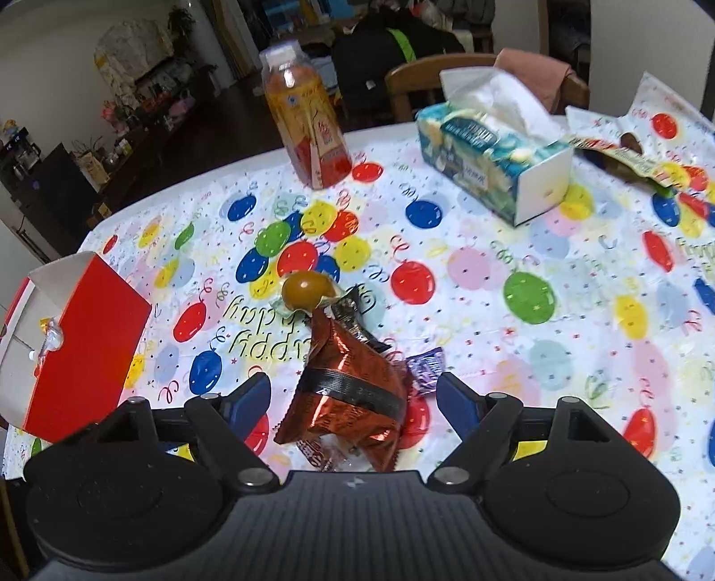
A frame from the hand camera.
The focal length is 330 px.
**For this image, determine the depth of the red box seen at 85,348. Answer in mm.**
259

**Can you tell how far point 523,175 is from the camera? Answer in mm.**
242

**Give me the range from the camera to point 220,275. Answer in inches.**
13.9

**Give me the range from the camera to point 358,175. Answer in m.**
0.395

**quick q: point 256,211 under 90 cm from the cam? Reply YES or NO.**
YES.

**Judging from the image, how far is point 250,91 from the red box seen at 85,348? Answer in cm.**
378.7

